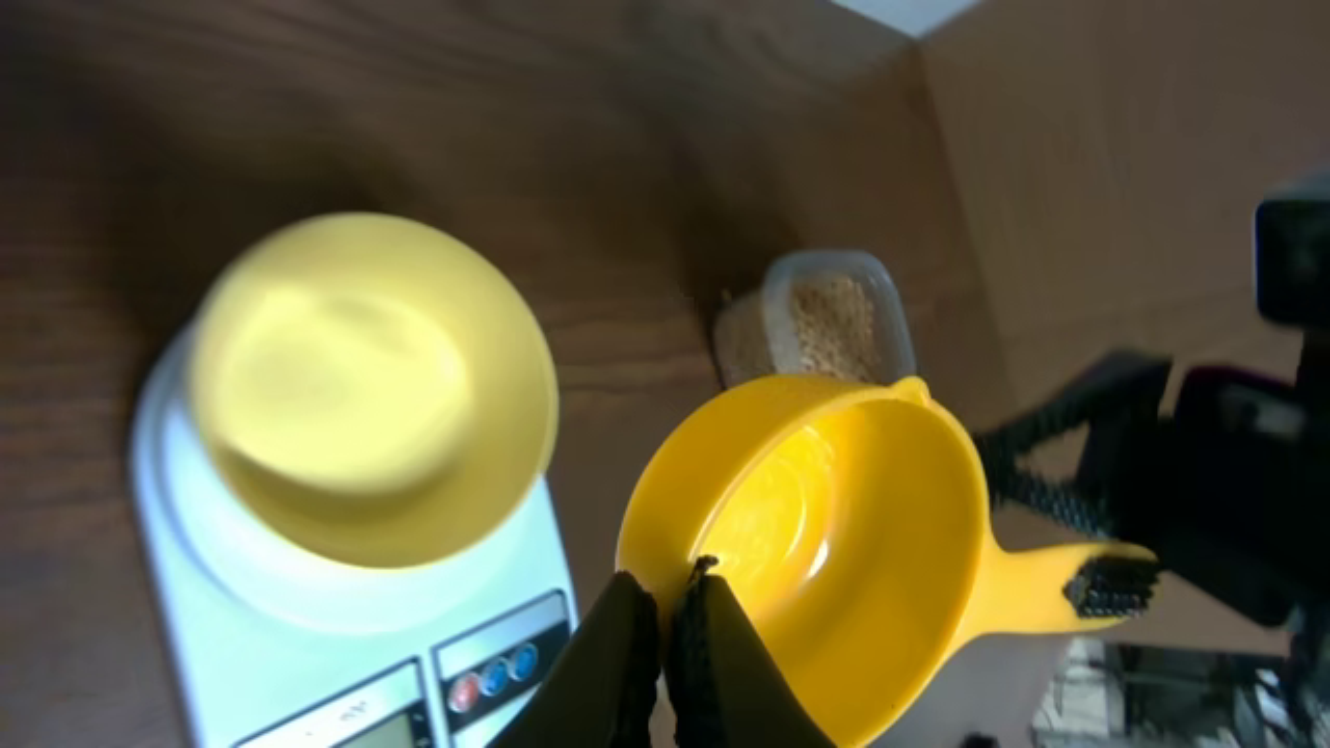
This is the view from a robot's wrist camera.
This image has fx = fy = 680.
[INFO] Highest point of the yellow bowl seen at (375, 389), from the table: 0.083 metres
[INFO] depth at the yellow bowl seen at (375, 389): 0.259 metres
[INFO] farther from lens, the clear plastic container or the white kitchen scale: the clear plastic container
